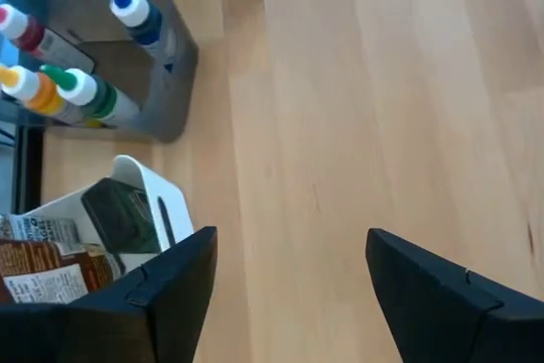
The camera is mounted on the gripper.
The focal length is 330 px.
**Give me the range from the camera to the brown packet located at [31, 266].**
10.2in

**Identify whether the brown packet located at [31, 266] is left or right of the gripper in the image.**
Left

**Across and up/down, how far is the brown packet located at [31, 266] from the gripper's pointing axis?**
Left: 7.7in and down: 3.7in

